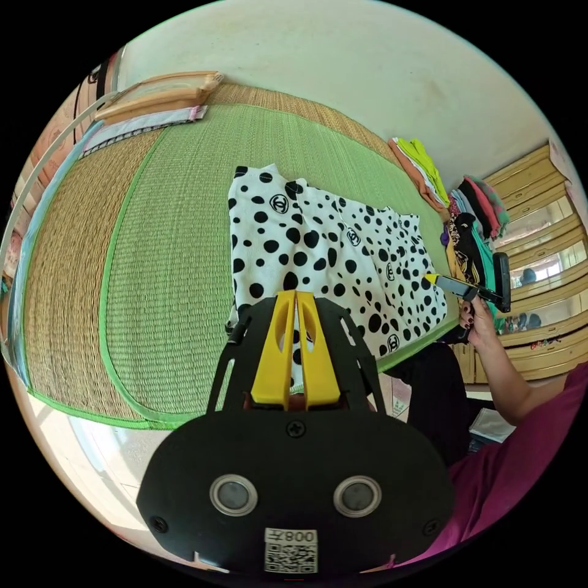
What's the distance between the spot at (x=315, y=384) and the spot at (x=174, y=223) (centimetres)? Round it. 32
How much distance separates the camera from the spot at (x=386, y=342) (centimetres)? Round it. 32
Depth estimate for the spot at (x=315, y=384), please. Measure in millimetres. 67
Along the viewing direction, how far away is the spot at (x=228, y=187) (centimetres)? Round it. 28
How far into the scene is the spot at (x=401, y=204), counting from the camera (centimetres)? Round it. 56
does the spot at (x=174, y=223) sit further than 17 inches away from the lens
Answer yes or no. no
